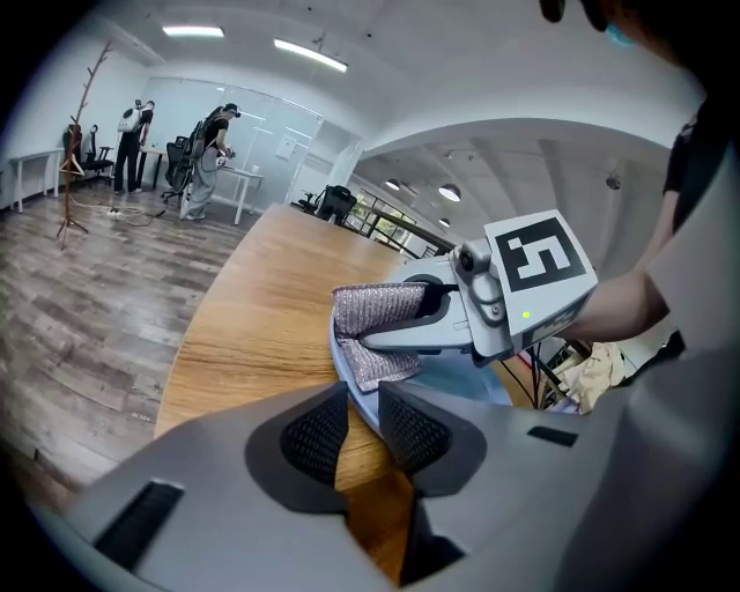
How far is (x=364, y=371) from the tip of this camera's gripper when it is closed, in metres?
0.035

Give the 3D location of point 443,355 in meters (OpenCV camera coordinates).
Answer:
(0.101, 0.078, 0.214)

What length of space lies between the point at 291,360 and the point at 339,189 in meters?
2.720

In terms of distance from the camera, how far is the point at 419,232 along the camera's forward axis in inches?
55.91

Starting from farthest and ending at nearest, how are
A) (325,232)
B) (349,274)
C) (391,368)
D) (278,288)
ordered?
1. (325,232)
2. (349,274)
3. (278,288)
4. (391,368)

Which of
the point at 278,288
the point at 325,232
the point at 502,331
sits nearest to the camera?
the point at 502,331

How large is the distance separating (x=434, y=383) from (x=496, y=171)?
15.898 ft

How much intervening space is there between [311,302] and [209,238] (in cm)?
217.9

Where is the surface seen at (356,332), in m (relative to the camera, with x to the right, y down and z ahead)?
(-0.010, 0.033, 0.160)

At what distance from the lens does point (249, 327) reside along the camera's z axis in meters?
0.139

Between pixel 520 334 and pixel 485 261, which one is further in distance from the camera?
pixel 485 261

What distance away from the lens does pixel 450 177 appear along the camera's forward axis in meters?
4.029

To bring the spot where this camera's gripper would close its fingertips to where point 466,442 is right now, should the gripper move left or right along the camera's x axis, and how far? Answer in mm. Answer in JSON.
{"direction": "right", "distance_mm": 24}

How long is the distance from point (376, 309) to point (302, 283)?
0.456 feet

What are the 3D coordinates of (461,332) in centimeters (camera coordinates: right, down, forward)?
(7.4, 2.8, 12.6)

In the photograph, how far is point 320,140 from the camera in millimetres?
3221

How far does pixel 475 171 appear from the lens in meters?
3.268

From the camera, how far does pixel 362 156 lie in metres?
3.391

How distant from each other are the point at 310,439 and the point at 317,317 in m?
0.143

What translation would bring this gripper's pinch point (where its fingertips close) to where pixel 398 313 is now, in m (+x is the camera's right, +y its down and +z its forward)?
(0.020, -0.037, 0.049)

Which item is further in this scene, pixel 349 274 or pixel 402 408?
pixel 349 274

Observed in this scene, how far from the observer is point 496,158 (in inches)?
99.08

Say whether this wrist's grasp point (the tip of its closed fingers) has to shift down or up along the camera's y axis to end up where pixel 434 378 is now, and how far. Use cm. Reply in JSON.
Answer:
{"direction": "down", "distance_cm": 3.5}

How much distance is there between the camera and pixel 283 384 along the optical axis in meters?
0.114

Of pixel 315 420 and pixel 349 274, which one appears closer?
pixel 315 420

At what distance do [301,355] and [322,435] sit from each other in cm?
7.9

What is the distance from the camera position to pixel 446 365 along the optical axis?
19.6 cm
